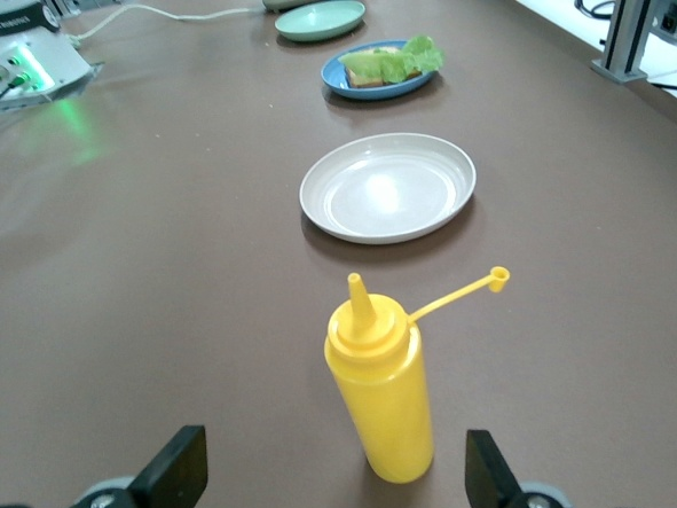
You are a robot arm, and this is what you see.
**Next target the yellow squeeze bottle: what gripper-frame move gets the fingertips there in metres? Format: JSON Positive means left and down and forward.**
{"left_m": -0.013, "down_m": -0.024, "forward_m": 0.037}

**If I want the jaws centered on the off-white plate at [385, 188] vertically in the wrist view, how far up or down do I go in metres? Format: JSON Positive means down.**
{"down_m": -0.121}

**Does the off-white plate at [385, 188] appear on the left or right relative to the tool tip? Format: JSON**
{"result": "right"}

